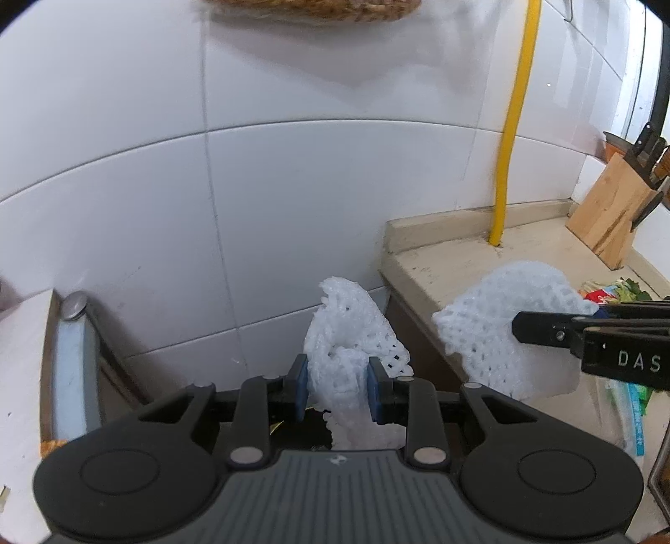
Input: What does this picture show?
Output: A gripper's view of a tiled kitchen corner, with white netted material pinched between its jaws.
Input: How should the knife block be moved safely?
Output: Grip the wooden body, keep it upright.
Input: what depth is point 377,276 at
A rough figure will do. Say it as you would aloud.
Output: forty-five centimetres
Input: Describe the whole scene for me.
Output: A black gripper is holding a white, open-textured piece of material in front of a white tiled wall. To the right is a beige counter with a wooden knife block and another white textured piece by a second black device marked DAS. A yellow pipe or hose runs down the wall to the counter.
